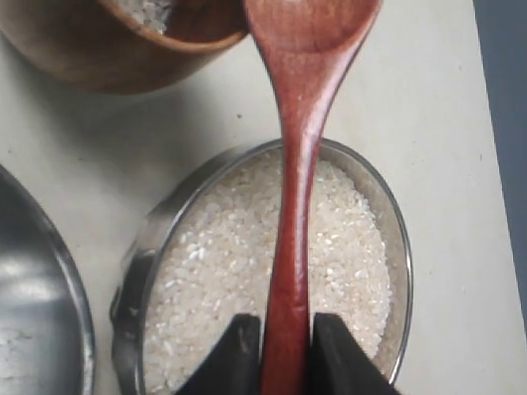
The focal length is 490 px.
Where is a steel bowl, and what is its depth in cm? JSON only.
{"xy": [142, 261], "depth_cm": 14.9}
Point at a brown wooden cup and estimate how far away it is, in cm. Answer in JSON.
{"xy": [85, 42], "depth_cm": 13.2}
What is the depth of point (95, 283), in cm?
19.9
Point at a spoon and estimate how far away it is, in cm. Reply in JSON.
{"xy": [308, 40], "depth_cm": 11.5}
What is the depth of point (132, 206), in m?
0.209
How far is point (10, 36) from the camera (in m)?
0.150
